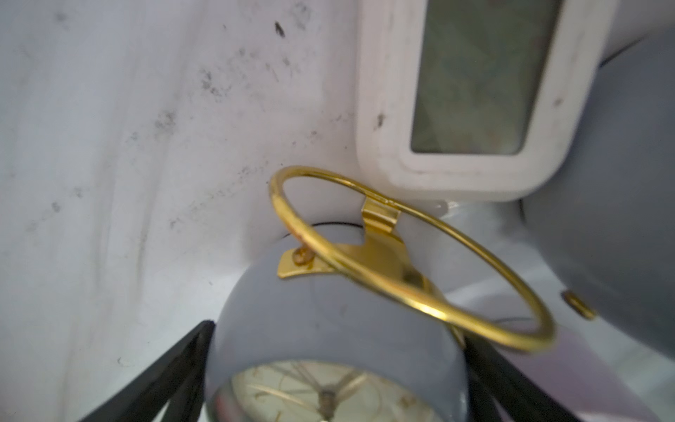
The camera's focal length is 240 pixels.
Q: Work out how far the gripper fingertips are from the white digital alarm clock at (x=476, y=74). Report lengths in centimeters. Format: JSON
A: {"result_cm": 9.4}
